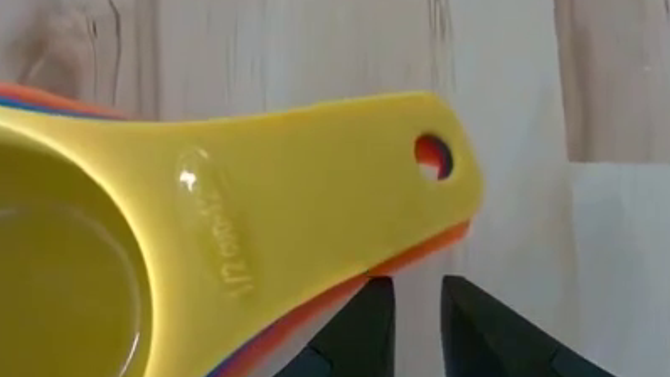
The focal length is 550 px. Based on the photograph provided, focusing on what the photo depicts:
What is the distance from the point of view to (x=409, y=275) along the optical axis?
15.9cm

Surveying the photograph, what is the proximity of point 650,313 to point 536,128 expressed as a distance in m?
0.070

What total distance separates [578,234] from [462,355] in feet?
0.331

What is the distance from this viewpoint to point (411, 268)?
160 mm

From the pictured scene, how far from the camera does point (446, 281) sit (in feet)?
0.338

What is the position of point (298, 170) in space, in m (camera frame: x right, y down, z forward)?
(-0.006, -0.003, 0.101)

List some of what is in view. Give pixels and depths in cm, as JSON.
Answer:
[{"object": "yellow measuring cup", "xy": [85, 280], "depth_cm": 13.8}]

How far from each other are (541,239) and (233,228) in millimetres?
111

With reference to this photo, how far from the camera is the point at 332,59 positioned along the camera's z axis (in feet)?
0.552

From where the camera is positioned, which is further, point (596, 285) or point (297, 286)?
point (596, 285)

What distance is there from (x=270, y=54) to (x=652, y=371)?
0.508 feet

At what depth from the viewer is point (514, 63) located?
176 mm

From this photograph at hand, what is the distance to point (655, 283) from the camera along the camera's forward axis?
169 millimetres

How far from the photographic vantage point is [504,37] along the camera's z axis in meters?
0.178

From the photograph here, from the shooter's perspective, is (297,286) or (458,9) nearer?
(297,286)

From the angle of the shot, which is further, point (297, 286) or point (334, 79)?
point (334, 79)

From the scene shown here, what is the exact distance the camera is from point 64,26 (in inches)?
6.29

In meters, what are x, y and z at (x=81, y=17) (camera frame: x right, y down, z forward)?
(-0.072, -0.048, 0.161)
